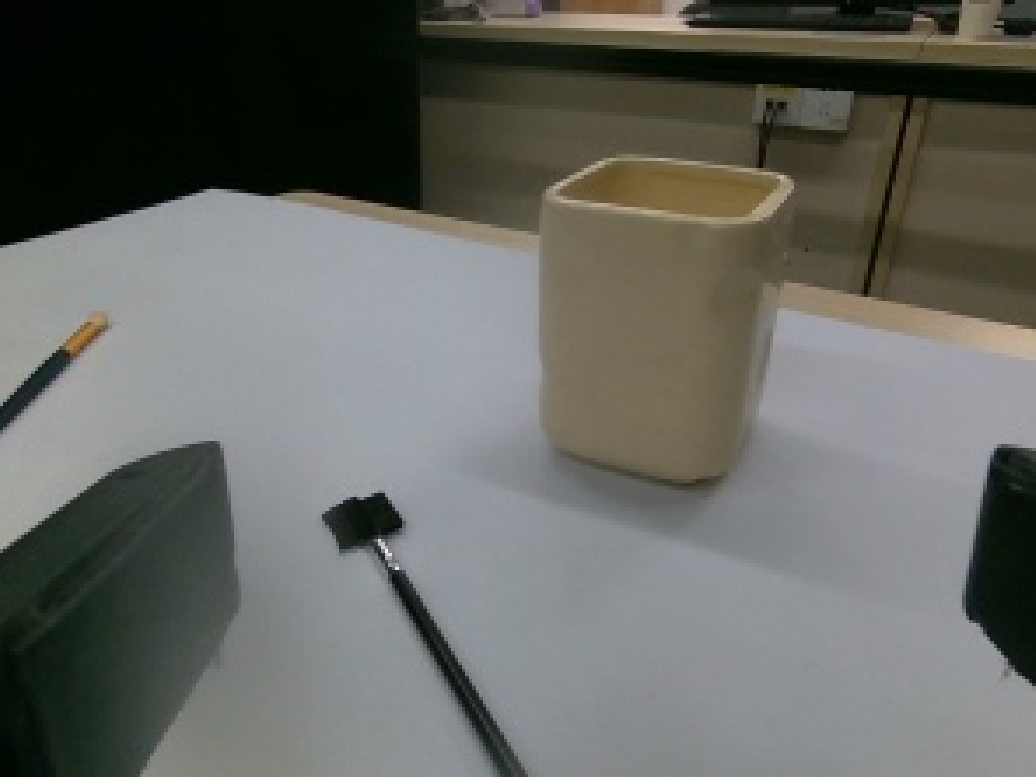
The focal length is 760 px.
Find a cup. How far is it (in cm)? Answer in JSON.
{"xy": [663, 253], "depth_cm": 25.3}
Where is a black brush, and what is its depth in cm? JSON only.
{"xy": [365, 519], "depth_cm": 28.2}
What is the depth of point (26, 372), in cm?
39.4
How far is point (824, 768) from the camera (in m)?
0.198
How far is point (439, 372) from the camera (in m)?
0.390
